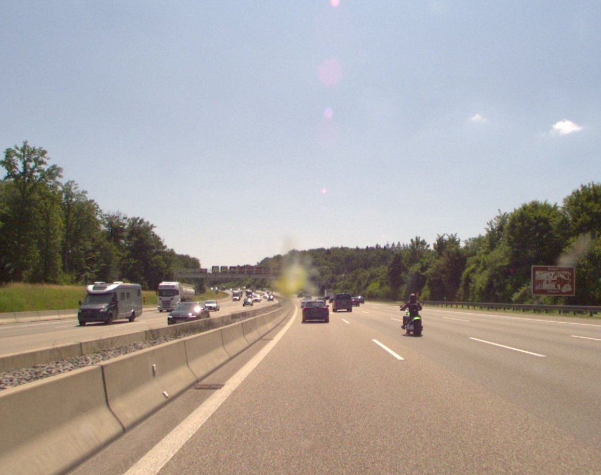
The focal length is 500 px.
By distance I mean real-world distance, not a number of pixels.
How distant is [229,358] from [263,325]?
957 cm

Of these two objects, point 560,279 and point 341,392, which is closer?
point 341,392

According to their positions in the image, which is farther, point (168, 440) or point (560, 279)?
point (560, 279)

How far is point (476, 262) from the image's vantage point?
73.7 meters

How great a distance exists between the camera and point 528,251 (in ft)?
185

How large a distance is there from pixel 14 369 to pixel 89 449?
3203mm

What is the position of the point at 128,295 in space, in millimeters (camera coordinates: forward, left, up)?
(37018, 12490, -4302)

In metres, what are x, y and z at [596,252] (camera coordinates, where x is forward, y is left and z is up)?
(41.48, -24.77, -1.28)

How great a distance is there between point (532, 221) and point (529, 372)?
169 feet

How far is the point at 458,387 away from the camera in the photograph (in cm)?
795

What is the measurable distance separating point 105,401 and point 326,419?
260 cm

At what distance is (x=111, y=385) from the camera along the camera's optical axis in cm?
589

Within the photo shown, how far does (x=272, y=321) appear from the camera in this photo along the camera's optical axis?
26.7 meters

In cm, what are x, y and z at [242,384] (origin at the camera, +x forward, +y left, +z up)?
(873, 102, -259)

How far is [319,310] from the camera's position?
2963 cm

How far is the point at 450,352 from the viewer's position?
13.0 metres

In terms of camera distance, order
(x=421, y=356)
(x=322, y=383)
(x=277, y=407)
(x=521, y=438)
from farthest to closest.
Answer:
(x=421, y=356), (x=322, y=383), (x=277, y=407), (x=521, y=438)

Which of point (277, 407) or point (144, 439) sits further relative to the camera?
point (277, 407)

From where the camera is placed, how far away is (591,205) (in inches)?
1925

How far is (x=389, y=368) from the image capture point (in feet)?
33.8

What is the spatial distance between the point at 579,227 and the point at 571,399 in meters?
48.3

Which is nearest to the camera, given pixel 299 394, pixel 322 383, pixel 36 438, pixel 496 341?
pixel 36 438

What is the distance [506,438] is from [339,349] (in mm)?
9612
